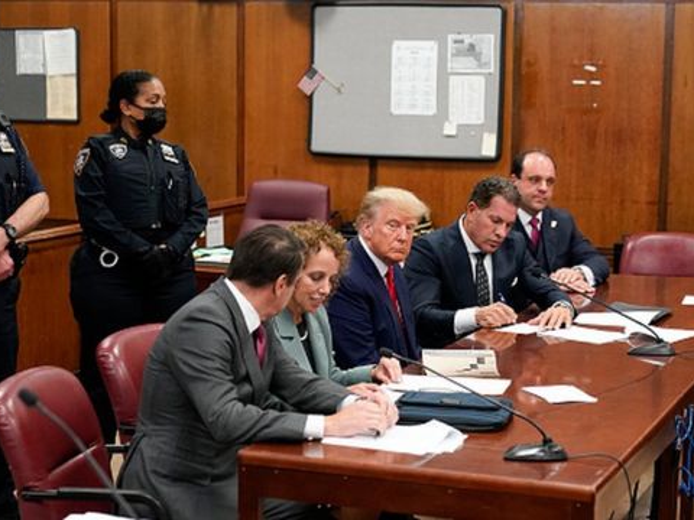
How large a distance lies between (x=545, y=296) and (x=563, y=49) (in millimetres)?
2780

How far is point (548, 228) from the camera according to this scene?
6351mm

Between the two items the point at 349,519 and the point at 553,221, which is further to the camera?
the point at 553,221

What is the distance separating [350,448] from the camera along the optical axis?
3260mm

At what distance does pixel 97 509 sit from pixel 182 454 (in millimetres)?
288

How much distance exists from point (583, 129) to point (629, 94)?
0.32 m

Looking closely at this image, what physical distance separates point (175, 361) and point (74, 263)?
2.39m

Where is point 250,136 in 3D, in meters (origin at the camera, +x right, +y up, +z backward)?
(-0.60, 0.77, -8.86)

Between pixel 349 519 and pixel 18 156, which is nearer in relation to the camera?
pixel 349 519

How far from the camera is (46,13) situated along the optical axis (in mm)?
9188

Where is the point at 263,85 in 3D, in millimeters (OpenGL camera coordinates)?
(-514, 1077, -8777)

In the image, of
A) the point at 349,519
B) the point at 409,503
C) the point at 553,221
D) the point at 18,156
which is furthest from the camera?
the point at 553,221

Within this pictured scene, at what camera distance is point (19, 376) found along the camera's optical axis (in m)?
3.43

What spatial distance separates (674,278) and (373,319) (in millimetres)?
2389

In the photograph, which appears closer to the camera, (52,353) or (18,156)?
(18,156)

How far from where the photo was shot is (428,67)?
8266 mm

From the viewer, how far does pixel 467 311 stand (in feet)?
16.8

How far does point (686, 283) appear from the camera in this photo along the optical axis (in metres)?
6.29

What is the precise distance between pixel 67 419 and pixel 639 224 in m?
5.02

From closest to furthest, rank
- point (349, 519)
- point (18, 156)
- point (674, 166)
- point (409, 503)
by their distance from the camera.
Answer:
point (409, 503)
point (349, 519)
point (18, 156)
point (674, 166)

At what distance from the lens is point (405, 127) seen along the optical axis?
27.5ft

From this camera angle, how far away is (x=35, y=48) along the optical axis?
9260 mm

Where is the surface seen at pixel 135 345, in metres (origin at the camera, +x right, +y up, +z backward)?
(-0.59, -0.24, -3.95)
